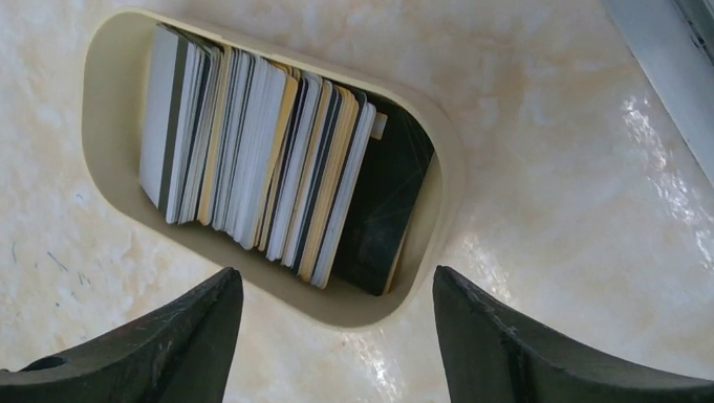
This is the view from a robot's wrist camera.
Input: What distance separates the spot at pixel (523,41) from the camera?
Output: About 17.7 centimetres.
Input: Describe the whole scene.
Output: A cream container with rounded ends sits on a shiny, marbled beige surface, holding a row of thin cards or sleeves in white, tan and dark colours, with a dark flat piece leaning at one end. Two black gripper fingers reach in from the bottom corners. Part of a grey object shows at the top right.
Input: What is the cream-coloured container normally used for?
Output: Holding small items
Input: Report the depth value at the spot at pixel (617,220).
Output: About 17.8 centimetres.
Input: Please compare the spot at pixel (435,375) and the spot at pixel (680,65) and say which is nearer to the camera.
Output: The spot at pixel (680,65).
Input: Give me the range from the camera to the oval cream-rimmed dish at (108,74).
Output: About 22.4 centimetres.
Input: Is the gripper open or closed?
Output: The gripper is open, with a wide gap between its two fingers.
